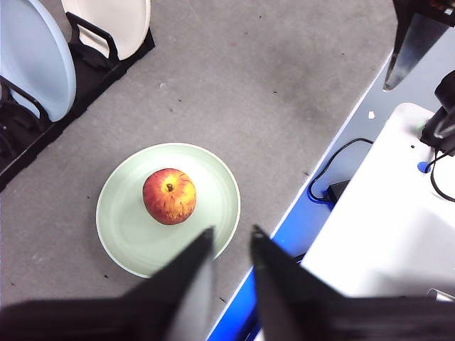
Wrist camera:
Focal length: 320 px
With the green plate at pixel (141, 244) as the reference, is the apple down or up on screen?
Answer:
up
Based on the image, is the apple more than 4 cm across? Write 1 for yes and 0 for no.
Answer:
1
Right or left: which way would the green plate at pixel (141, 244) need to move to be horizontally centred in the frame?
Answer:
right
